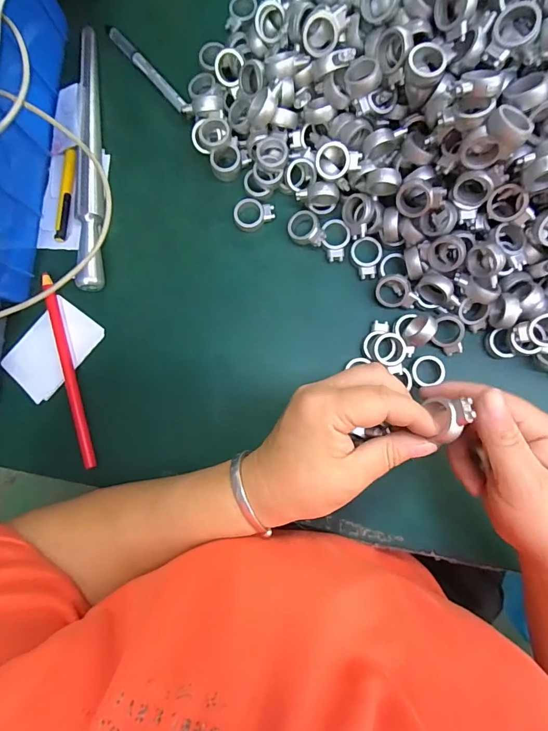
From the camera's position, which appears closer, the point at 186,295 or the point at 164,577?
the point at 164,577

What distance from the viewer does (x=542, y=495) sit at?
0.21 m

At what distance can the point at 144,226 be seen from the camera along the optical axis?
0.35m

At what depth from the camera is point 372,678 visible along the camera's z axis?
183 mm

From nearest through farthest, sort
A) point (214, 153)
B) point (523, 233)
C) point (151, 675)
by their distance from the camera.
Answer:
point (151, 675), point (523, 233), point (214, 153)

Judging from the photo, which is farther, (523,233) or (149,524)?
(523,233)

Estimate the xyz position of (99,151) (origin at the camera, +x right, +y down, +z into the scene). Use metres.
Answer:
(-0.153, -0.188, 0.343)

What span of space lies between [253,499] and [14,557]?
0.14 meters

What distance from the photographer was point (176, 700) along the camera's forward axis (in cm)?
13.9

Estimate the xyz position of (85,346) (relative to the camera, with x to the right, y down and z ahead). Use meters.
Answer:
(-0.163, -0.016, 0.339)

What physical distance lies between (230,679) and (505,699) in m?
0.14

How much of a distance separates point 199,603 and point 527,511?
0.582 ft

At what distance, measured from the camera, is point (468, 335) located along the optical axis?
1.051ft

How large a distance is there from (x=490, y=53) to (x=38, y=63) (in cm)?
34.5

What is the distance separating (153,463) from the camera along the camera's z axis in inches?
12.91

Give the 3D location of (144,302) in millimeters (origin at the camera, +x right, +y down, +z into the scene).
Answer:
(-114, -55, 343)

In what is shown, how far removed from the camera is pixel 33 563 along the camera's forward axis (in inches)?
8.77

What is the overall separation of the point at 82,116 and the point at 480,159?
0.32 metres

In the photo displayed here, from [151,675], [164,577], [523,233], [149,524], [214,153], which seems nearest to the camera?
[151,675]

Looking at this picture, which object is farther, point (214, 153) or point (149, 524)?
point (214, 153)

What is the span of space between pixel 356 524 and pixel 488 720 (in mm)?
144

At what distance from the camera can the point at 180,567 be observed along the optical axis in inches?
8.23

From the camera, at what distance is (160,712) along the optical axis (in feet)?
0.44
